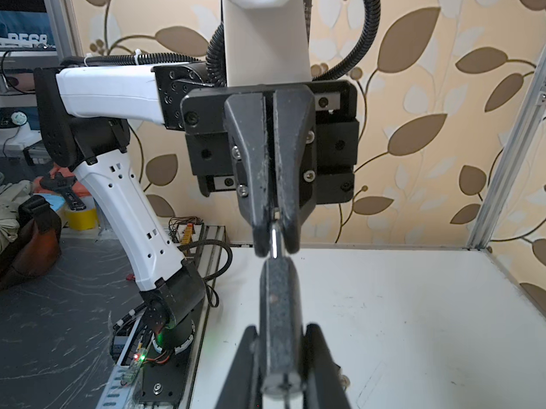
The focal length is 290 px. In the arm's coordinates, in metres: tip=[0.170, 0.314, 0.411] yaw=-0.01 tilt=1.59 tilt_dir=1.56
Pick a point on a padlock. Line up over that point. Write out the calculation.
Padlock: pixel (280, 317)
Where the gripper would land: (281, 341)
Error right in the picture ≈ -0.002 m
Error up in the picture ≈ -0.009 m (as if seen from straight overhead; perspective puts the point's pixel above the landing spot)
Picture right, in the arm's axes = (cos(yaw), sin(yaw)) = (cos(-0.01), sin(-0.01)) = (1.000, -0.010)
Picture up, in the arm's axes = (-sin(yaw), cos(yaw)) = (0.010, 1.000)
Move = error right × picture right + error up × picture up = -0.002 × (1.000, -0.010) + (-0.009) × (0.010, 1.000) = (-0.002, -0.009) m
Target = tip + move = (0.170, 0.314) + (-0.002, -0.009) = (0.168, 0.305) m
Distance to move = √((-0.002)² + (-0.009)²) = 0.009 m
Lined up before moving (within 0.02 m)? 0.009 < 0.02, so yes
